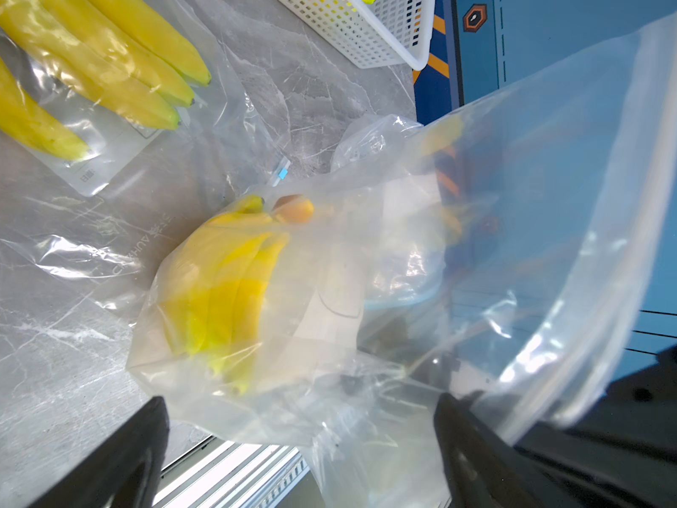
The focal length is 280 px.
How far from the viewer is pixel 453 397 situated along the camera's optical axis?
9.9cm

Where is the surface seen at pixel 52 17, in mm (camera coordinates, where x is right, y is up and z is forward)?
(-220, 171, 190)

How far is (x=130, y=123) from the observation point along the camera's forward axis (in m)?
0.254

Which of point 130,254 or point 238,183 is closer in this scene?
point 130,254

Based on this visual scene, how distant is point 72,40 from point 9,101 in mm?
67

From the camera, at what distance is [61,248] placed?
21.9cm

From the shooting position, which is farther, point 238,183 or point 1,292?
point 238,183

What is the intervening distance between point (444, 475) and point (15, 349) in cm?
31.3

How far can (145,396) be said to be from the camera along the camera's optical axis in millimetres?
271

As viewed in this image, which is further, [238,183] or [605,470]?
[238,183]

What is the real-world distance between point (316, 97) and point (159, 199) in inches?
10.90

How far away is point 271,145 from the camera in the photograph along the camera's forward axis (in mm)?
372

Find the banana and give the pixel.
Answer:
(223,285)

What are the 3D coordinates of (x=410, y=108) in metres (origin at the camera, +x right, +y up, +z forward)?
(0.151, 0.295, 0.634)

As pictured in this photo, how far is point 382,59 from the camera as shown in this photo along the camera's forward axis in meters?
0.451

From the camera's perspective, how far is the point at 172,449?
29.5 centimetres

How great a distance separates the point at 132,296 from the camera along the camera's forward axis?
0.260 meters

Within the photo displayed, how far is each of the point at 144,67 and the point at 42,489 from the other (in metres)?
0.355
